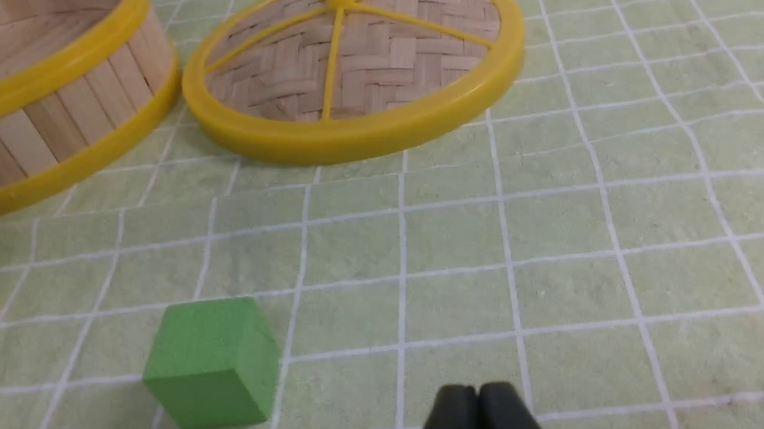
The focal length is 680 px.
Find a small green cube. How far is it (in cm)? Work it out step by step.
Pixel: (213, 362)
Opposite edges: (144, 371), (280, 357)
Size in pixels = sqrt((280 - 144)^2 + (371 - 357)^2) = 137 px
Actual size: about 5.2 cm
Distance from the camera = focal length * actual size / size in pixels = 680 * 5.2 / 137 = 25.8 cm
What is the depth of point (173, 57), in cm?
46.3
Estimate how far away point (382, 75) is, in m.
0.391
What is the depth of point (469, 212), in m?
0.324
